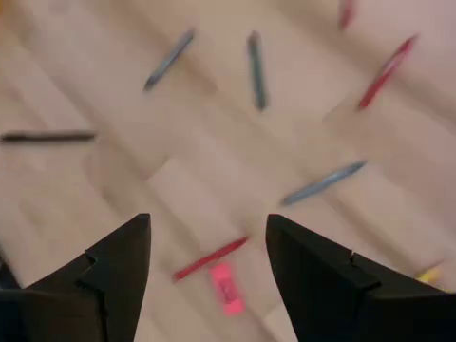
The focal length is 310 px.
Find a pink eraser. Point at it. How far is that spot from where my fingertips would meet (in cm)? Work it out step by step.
Where the fingertips would meet: pixel (212, 225), depth: about 10.9 cm
Pink eraser: pixel (224, 283), depth: about 31.5 cm
Ahead = object depth - fingertip depth = 31.5 - 10.9 = 20.6 cm
Right of the fingertips: about 3.3 cm
Down from the fingertips: about 9.5 cm
Straight-line distance = sqrt(ahead^2 + right^2 + down^2) = sqrt(20.6^2 + 3.3^2 + 9.5^2) = 22.9 cm
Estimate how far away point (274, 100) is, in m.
0.335
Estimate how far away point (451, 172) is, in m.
0.288
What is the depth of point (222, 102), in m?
0.348
